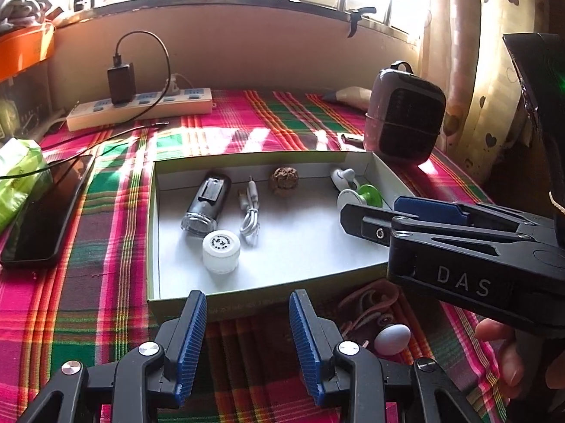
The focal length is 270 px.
Is the white lid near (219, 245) too wide to go between the gripper's fingers at their full opening of 57 mm?

No.

i want the white lid near (219, 245) where the box near (303, 249) is. how far left/right, up/down and forward/back in camera terms? Use mm. Roughly is fine. Use signs: + is right and up and forward.

[65, -5, 29]

